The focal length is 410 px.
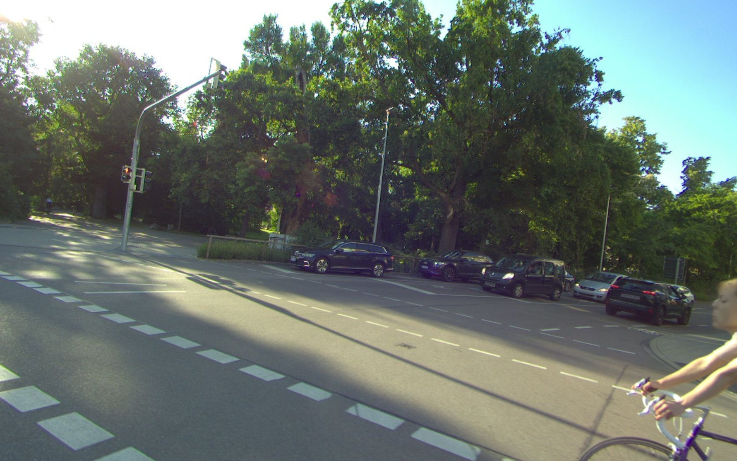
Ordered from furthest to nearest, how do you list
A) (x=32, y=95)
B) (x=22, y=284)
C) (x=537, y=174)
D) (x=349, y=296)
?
1. (x=32, y=95)
2. (x=537, y=174)
3. (x=349, y=296)
4. (x=22, y=284)

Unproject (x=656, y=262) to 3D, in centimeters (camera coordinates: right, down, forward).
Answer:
(2584, 282, 3697)

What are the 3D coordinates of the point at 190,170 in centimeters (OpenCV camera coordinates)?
(-1071, -348, 2441)

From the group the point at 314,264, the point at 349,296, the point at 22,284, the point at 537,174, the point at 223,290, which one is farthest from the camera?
the point at 537,174

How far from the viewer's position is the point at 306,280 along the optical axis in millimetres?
13225

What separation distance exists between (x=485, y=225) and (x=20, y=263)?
22921 mm

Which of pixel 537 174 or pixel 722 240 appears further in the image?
pixel 722 240

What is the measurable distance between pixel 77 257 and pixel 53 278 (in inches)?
190

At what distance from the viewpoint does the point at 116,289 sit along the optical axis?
7.67 metres

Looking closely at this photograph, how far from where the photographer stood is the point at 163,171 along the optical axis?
3757 cm

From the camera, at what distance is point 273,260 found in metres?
18.1

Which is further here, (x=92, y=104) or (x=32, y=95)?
(x=92, y=104)

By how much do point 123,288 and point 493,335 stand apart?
7.43 meters

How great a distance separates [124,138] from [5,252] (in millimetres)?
35718

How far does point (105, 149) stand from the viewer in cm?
4619

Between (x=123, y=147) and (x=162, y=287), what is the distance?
144ft

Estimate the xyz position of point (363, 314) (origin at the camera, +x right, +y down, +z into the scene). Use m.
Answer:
(-0.10, 1.72, 8.67)

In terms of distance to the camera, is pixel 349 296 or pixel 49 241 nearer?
pixel 349 296

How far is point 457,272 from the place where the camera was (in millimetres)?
20722

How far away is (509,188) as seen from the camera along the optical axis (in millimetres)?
25306

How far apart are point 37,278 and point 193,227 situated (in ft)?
150

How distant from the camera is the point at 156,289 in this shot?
825 centimetres

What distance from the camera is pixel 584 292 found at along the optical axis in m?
21.1
